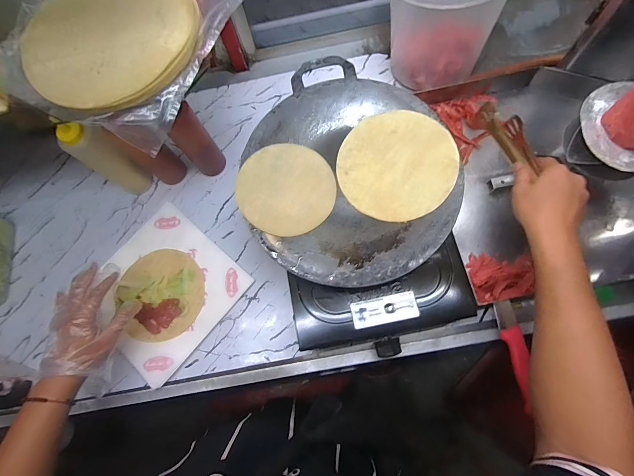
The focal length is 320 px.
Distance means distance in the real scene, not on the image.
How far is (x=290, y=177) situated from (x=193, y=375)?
0.380 meters

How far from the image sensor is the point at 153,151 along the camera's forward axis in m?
0.432

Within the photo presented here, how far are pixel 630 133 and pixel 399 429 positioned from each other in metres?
1.258

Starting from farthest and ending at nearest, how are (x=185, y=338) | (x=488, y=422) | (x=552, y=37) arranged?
(x=488, y=422)
(x=552, y=37)
(x=185, y=338)

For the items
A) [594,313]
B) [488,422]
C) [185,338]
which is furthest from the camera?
[488,422]

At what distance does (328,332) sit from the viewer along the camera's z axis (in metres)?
0.471

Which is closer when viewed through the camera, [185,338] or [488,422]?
[185,338]

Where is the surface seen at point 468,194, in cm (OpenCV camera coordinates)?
(27.6, -7.9, 57.6)

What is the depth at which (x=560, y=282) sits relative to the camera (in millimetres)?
366

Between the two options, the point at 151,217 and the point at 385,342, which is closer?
the point at 385,342

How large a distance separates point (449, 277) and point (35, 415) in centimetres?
59.0

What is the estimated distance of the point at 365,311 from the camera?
1.562 ft

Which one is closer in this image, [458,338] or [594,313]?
[594,313]

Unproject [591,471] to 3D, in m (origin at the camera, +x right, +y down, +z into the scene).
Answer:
(0.253, 0.215, 0.291)

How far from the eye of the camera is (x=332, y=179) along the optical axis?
50.5 centimetres

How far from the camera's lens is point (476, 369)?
1093mm

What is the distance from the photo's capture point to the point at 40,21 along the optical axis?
41.1cm

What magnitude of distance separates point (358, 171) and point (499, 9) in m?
0.394

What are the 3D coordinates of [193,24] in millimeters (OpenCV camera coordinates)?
(-158, -273, 405)

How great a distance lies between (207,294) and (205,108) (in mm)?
430

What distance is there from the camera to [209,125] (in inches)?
28.20

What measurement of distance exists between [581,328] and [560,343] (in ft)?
0.088

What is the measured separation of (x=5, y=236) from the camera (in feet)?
2.085
